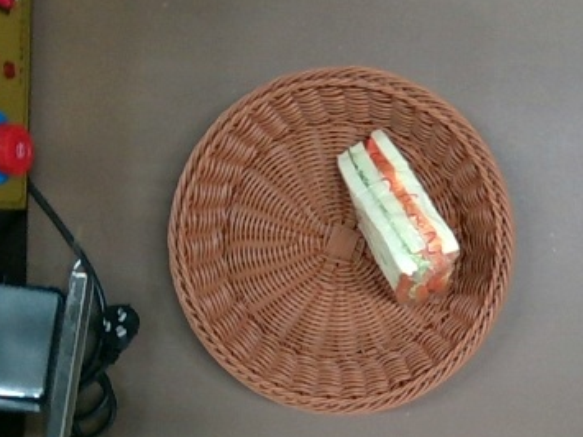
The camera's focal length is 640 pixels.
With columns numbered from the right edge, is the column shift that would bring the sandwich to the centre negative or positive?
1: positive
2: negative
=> 1
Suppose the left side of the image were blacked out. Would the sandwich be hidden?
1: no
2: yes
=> 1
